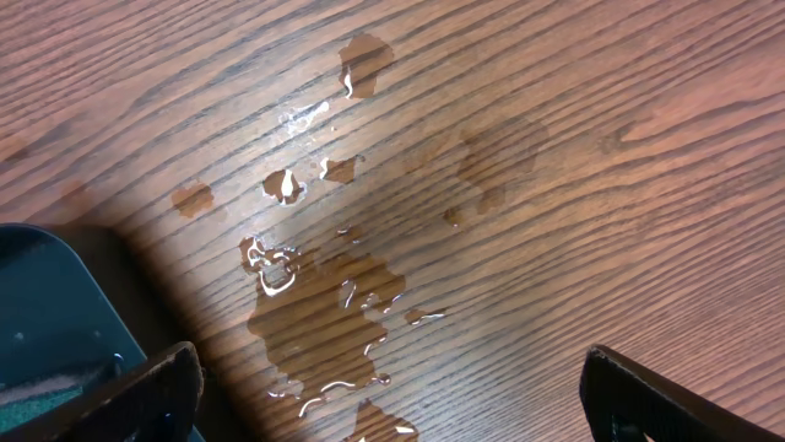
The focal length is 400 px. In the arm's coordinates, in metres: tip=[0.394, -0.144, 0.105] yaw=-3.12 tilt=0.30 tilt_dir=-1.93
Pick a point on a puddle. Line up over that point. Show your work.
Puddle: at (366, 55)
Going straight down, the gripper lands at: (365, 256)
Offset right in the picture ~ 0.001 m
Offset up in the picture ~ 0.097 m
Picture right, in the arm's axes = (cos(yaw), sin(yaw)) = (cos(-3.12), sin(-3.12)) = (-1.000, -0.022)
Picture up, in the arm's axes = (-sin(yaw), cos(yaw)) = (0.022, -1.000)
Move = offset right * picture right + offset up * picture up = 0.001 * (-1.000, -0.022) + 0.097 * (0.022, -1.000) = (0.001, -0.097) m
Goal = tip + move = (0.394, -0.144) + (0.001, -0.097) = (0.395, -0.241) m
Length of the move = sqrt(0.001**2 + (-0.097)**2) = 0.097 m
Lined up before the move (within 0.02 m)? 0.097 >= 0.02, so no
